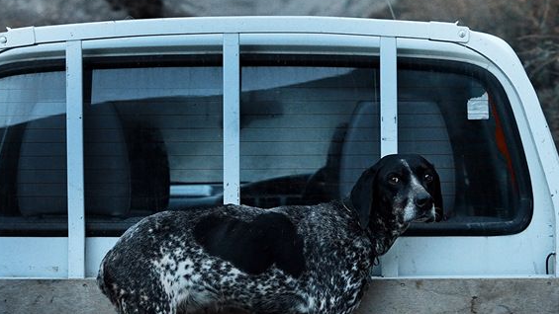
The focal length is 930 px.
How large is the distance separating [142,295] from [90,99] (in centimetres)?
88

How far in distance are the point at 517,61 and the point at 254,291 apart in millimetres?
1366

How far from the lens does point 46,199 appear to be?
3.63 metres

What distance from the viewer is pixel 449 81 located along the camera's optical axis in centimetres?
368

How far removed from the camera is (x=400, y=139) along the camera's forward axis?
12.0ft

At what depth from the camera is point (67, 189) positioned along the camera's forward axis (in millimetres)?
3565

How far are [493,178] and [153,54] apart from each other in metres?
1.41

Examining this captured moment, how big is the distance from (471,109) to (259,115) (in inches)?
32.6

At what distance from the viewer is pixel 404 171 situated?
3.34 metres

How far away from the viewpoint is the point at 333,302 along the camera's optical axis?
3263mm

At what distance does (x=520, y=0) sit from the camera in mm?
10961

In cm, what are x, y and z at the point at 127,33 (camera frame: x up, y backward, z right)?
(48, -359, -59)

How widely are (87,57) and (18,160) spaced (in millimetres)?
497

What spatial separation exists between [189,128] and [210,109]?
113 mm

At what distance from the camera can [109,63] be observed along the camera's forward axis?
3.65 meters

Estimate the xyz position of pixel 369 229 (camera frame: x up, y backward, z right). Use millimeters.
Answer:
(-264, -3377, 326)

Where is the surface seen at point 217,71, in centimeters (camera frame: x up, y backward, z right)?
(34, -367, -25)

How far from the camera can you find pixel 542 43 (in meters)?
9.12
